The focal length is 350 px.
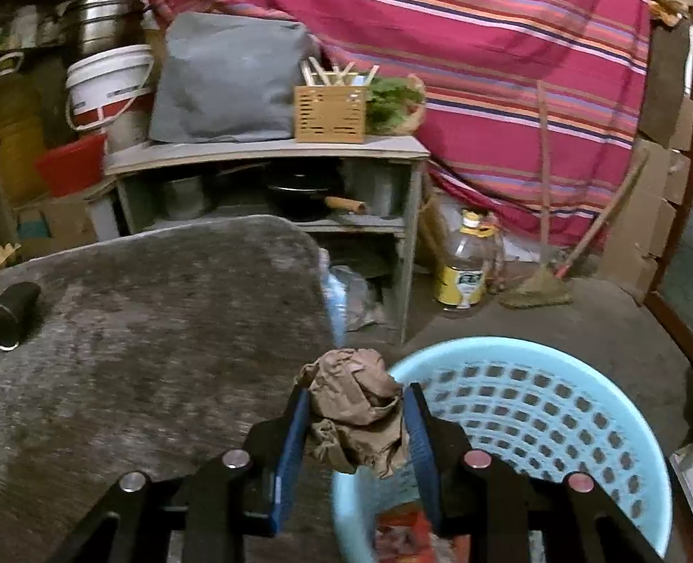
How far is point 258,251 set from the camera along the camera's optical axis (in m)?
0.406

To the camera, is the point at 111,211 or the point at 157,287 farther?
the point at 111,211

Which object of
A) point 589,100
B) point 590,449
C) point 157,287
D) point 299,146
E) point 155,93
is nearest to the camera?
point 590,449

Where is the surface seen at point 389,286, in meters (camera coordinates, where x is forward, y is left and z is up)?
(1.049, -0.129, -0.015)

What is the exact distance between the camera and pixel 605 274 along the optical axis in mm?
1315

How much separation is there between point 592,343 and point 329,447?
1.251 m

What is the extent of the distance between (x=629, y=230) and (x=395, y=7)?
1.291 meters

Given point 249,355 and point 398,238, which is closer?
point 249,355

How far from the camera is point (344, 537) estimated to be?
5.72 inches

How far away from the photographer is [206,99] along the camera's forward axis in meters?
0.737

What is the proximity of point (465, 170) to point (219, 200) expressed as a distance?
2.648 feet

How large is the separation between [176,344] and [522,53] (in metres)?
1.256

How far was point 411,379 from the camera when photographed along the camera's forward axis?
0.250 meters

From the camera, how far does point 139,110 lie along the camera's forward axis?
0.847 m

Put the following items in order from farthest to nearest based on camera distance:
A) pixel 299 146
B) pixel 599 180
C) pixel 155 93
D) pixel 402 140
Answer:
1. pixel 599 180
2. pixel 155 93
3. pixel 402 140
4. pixel 299 146

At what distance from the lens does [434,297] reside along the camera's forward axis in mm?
1168

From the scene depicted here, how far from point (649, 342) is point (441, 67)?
4.144ft

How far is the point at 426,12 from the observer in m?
0.828

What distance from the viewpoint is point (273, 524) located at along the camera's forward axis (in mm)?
58

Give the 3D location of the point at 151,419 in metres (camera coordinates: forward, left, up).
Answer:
(0.213, 0.143, -0.098)

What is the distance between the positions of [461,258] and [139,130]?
1078 millimetres

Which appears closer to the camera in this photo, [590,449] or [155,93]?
[590,449]

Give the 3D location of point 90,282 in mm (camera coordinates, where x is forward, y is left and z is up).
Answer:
(366, 330, 4)
